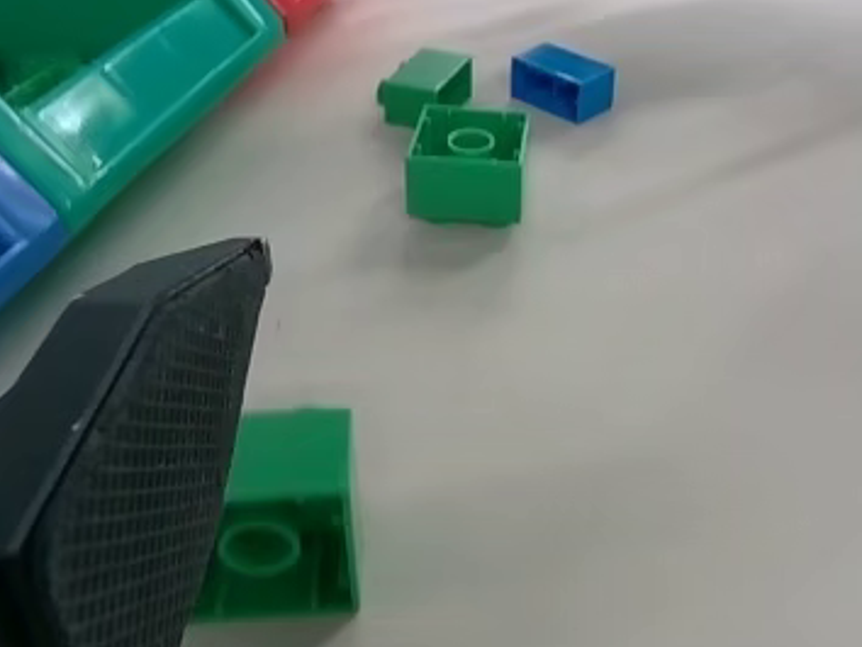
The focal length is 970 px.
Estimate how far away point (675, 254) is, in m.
0.266
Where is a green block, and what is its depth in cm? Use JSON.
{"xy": [286, 555], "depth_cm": 16.1}
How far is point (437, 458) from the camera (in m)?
0.199
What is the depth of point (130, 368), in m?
0.069
